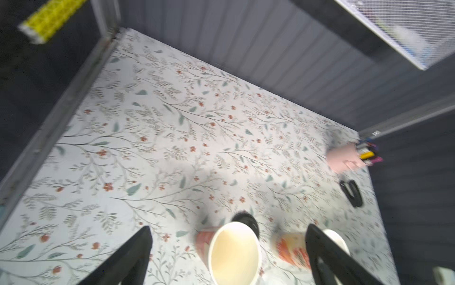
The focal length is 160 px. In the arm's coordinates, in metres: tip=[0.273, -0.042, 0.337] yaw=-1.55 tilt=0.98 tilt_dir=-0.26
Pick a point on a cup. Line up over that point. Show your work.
Cup: pixel (228, 248)
Spot straight below the gripper: (174, 228)
Gap right in the picture ~ 0.086 m
Gap up in the picture ~ -0.031 m
Picture right, in the arm's axes = (cos(yaw), sin(yaw)) = (cos(-1.55), sin(-1.55)) = (0.021, -1.000)
Picture up, in the arm's axes = (-sin(yaw), cos(yaw)) = (1.000, 0.021)
Move = gap right * picture right + gap up * picture up = 0.086 * (0.021, -1.000) + (-0.031) * (1.000, 0.021) = (-0.029, -0.087) m
New position = tip + move = (0.273, -0.042) + (-0.029, -0.087) = (0.244, -0.129) m
Length of the move = sqrt((-0.029)**2 + (-0.087)**2) = 0.092 m
Lined up before the move (within 0.02 m)? 0.092 >= 0.02, so no
